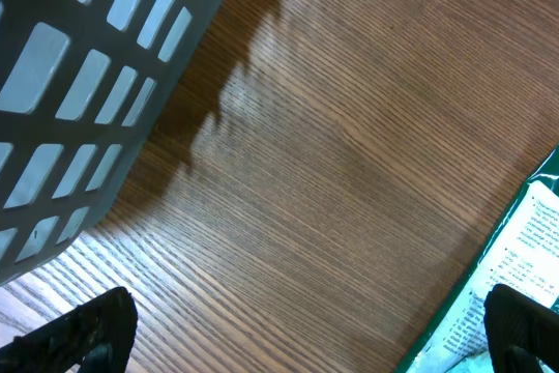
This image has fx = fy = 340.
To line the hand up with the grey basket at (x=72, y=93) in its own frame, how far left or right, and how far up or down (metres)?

left: 0.092 m / up: 0.048 m

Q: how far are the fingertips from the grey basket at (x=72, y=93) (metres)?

0.120 m

